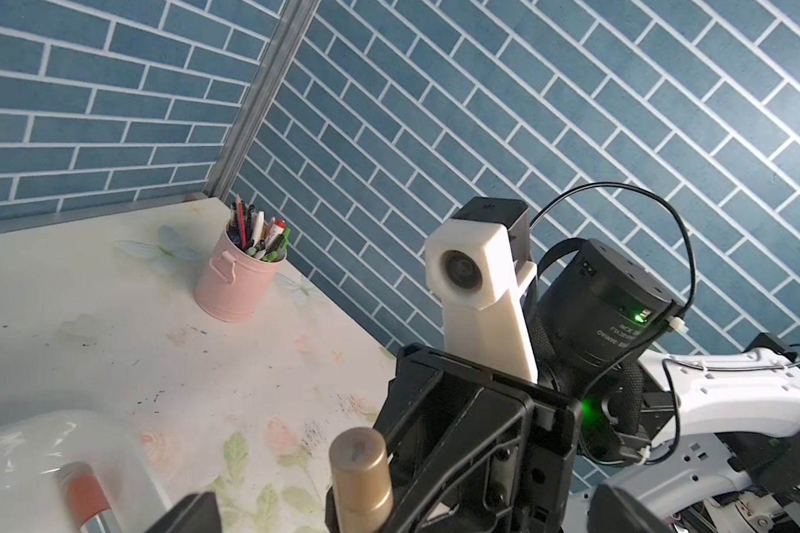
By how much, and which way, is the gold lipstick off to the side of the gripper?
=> left 0.014 metres
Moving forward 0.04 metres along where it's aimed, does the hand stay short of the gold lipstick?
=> no
